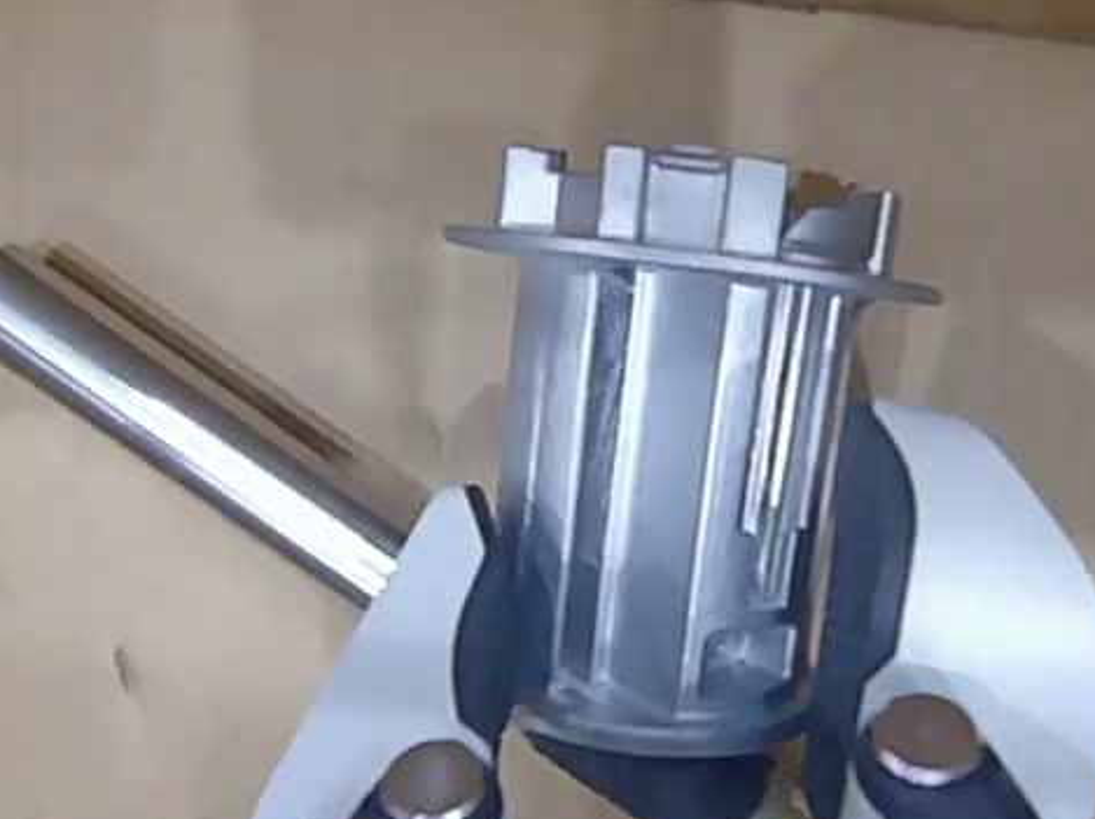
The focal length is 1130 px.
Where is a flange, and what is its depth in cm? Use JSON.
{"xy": [673, 383], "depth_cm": 10.8}
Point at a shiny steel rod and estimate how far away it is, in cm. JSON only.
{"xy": [166, 383], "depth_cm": 15.7}
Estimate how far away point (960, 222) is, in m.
0.163
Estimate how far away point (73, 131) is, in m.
0.166
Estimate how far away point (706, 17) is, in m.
0.159
